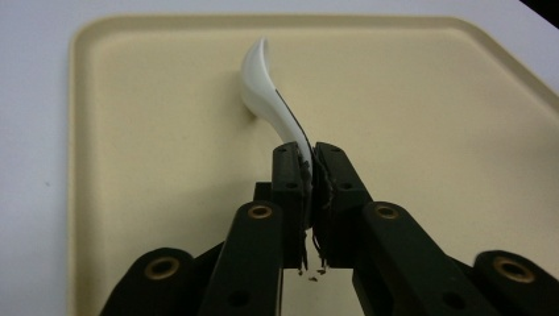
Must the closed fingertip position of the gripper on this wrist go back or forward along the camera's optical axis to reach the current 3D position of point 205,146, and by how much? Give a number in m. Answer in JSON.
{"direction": "forward", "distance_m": 0.047}

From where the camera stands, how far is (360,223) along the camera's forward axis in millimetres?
74

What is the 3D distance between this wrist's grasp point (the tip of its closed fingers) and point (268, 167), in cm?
5.1

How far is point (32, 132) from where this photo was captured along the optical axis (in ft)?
0.480

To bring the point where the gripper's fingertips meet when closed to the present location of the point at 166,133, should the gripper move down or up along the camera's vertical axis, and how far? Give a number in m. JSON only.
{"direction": "up", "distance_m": 0.021}

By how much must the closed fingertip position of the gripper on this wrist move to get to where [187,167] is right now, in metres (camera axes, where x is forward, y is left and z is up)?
(0.038, 0.058, 0.002)

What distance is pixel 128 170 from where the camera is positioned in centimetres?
14.3

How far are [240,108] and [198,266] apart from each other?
0.436ft

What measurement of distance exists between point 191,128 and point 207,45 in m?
0.080

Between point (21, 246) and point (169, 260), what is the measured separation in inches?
3.98

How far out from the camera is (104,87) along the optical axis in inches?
6.67

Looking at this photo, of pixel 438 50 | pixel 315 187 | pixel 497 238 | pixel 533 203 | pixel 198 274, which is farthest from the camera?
pixel 438 50

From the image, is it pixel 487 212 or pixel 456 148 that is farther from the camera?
pixel 456 148

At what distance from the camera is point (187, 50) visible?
20.3 cm

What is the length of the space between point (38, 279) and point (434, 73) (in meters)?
0.303

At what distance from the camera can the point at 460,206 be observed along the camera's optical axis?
6.97 inches

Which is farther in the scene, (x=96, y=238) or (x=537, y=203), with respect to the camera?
(x=537, y=203)

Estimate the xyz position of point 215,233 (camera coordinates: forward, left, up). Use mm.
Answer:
(135, 30, -36)

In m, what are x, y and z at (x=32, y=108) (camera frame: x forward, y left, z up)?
(0.154, 0.134, 0.027)

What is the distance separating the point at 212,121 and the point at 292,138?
0.067 m

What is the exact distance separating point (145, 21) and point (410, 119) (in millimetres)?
204

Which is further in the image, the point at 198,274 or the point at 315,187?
the point at 315,187

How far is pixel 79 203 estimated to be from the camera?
124 mm

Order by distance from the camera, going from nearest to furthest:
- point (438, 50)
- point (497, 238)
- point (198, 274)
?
point (198, 274) < point (497, 238) < point (438, 50)

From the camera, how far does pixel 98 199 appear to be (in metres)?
0.131

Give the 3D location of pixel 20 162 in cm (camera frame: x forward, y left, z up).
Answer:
(13.6, 12.4, -0.2)

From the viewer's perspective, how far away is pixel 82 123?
148 millimetres
